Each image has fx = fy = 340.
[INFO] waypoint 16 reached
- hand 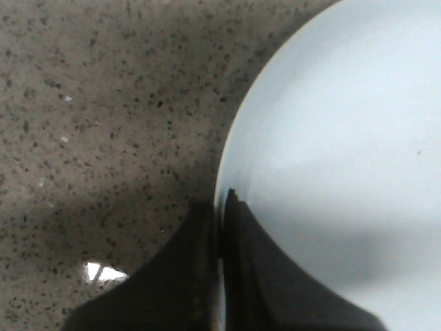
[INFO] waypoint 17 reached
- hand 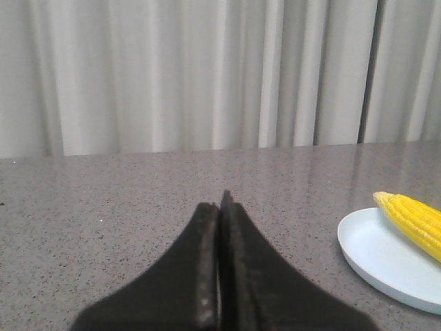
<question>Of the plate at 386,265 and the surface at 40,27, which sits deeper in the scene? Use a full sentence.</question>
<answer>Of the plate at 386,265 and the surface at 40,27, the one sitting further away is the surface at 40,27.</answer>
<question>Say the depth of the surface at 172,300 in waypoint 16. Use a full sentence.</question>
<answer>Along the camera's viewing axis, the surface at 172,300 in waypoint 16 is 0.062 m out.</answer>
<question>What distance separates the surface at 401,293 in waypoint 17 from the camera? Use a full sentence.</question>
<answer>The camera sees the surface at 401,293 in waypoint 17 at a depth of 0.315 m.</answer>
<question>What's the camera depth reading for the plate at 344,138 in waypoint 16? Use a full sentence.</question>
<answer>Along the camera's viewing axis, the plate at 344,138 in waypoint 16 is 0.142 m out.</answer>
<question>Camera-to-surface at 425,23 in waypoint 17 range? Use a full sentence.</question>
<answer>The picture puts the surface at 425,23 in waypoint 17 at a depth of 0.772 m.</answer>
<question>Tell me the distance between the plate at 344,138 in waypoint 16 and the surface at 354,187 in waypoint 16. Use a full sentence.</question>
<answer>The distance of the plate at 344,138 in waypoint 16 from the surface at 354,187 in waypoint 16 is about 0.021 m.</answer>
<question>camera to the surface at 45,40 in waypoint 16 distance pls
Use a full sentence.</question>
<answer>As far as I can tell, the surface at 45,40 in waypoint 16 is 0.134 m from the camera.</answer>
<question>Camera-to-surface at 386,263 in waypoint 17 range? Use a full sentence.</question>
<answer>The range from the camera to the surface at 386,263 in waypoint 17 is 0.384 m.</answer>
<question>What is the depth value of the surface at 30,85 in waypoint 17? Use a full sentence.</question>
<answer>The z-distance from the camera to the surface at 30,85 in waypoint 17 is 0.680 m.</answer>
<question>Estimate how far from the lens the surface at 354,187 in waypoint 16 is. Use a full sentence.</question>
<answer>The distance between the lens and the surface at 354,187 in waypoint 16 is 0.142 m.</answer>
